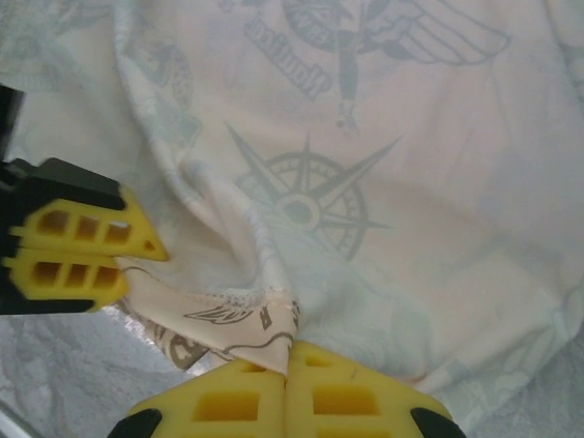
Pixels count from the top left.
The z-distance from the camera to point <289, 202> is 21.5 centimetres.
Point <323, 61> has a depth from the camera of 22.7 centimetres.
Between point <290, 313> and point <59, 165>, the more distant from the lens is point <59, 165>.
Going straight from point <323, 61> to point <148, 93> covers 10.4 centimetres.
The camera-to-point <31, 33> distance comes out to 26.0 centimetres.
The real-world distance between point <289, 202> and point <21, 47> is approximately 21.3 centimetres.
